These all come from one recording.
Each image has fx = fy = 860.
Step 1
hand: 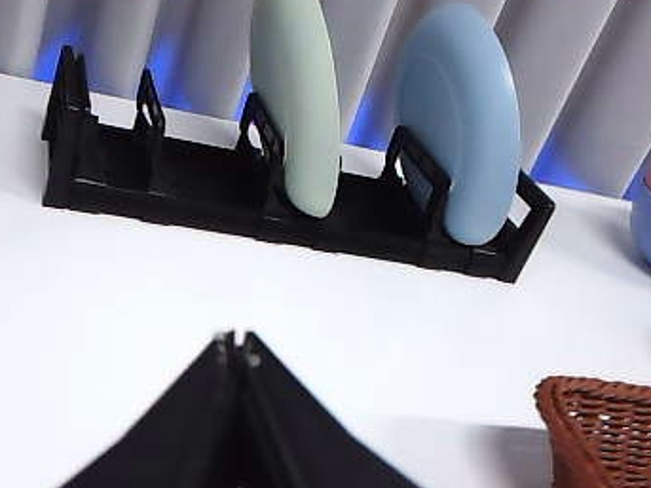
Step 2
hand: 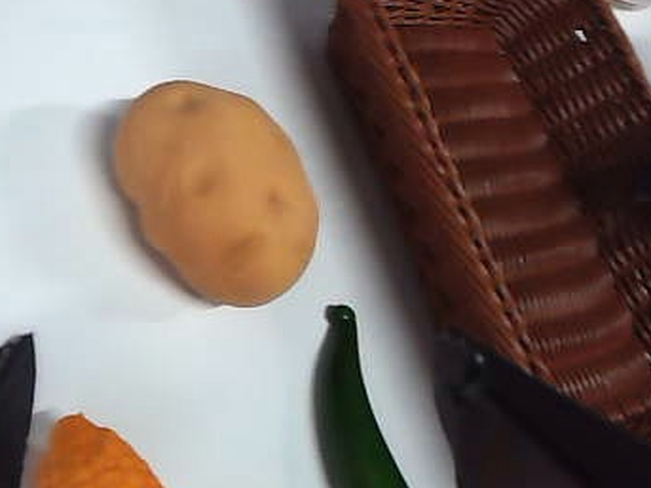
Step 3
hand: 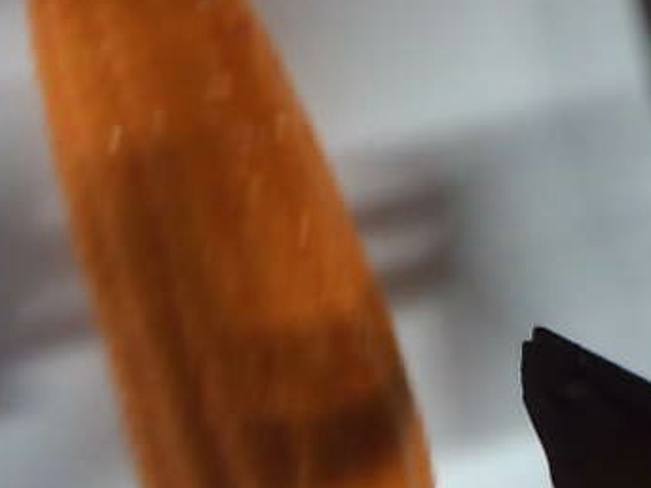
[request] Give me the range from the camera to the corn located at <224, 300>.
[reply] 12.8 centimetres
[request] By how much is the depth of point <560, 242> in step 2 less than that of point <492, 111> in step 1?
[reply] 17.3 centimetres
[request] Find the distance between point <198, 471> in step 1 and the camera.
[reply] 9.0 centimetres
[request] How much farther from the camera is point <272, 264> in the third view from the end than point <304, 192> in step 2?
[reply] 31.5 centimetres
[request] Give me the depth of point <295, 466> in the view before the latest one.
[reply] 34.4 centimetres
